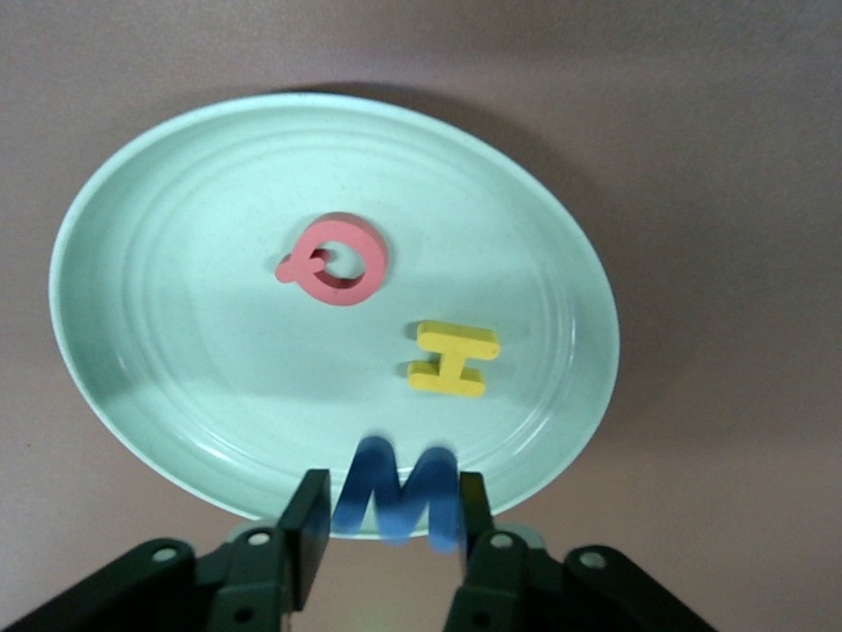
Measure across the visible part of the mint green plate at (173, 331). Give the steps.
True size ~ 18.5 cm
Edge pixels: (52, 313), (612, 297)
Size in pixels = sqrt((612 - 52)**2 + (313 - 297)**2) = 560 px
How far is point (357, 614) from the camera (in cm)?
34.6
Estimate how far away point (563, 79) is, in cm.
15.0
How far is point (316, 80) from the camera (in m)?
0.152
